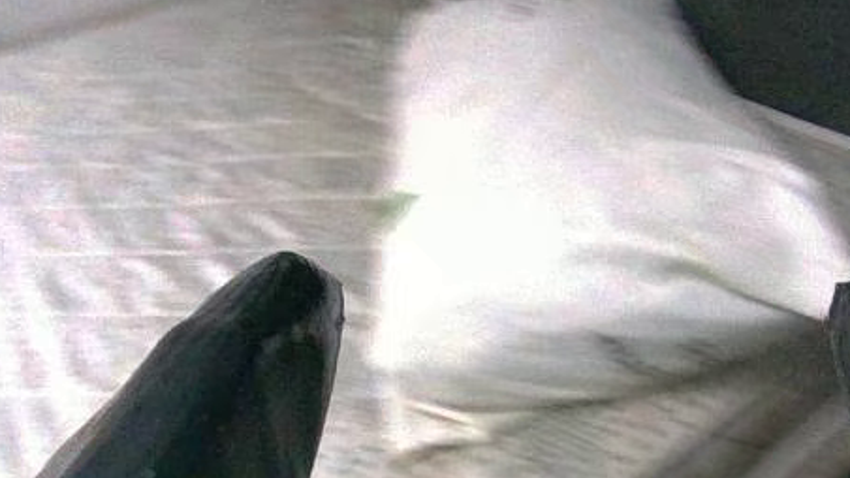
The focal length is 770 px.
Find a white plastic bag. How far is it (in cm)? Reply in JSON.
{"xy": [604, 234], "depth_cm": 50.2}
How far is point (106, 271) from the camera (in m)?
0.733
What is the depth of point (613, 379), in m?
0.525
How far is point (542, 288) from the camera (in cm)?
50.0
